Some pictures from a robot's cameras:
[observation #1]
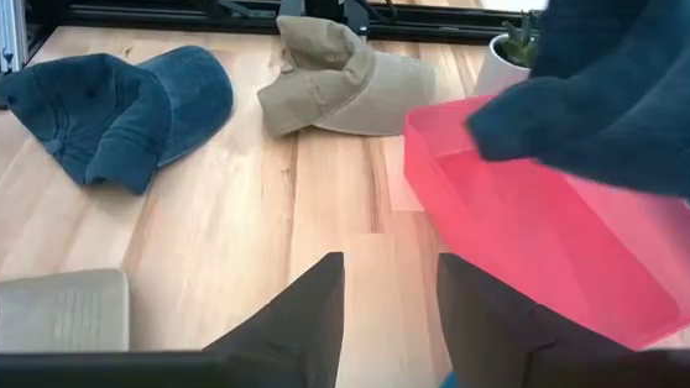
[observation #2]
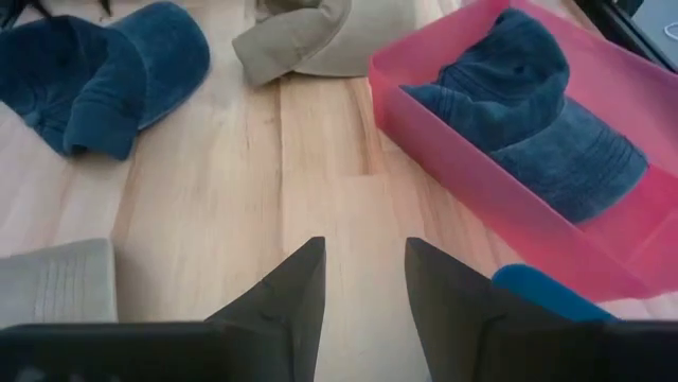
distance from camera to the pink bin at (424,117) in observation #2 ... 0.26 m
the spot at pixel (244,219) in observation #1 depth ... 0.37 m
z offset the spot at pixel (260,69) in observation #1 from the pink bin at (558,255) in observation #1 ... 0.16 m
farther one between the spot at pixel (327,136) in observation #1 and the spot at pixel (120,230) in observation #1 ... the spot at pixel (327,136) in observation #1
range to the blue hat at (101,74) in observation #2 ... 0.30 m
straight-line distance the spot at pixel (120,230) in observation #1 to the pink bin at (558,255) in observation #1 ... 0.39 m
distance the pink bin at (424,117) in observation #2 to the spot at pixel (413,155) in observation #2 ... 0.05 m
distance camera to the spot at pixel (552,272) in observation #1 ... 0.34 m
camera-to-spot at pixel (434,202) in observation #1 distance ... 0.36 m
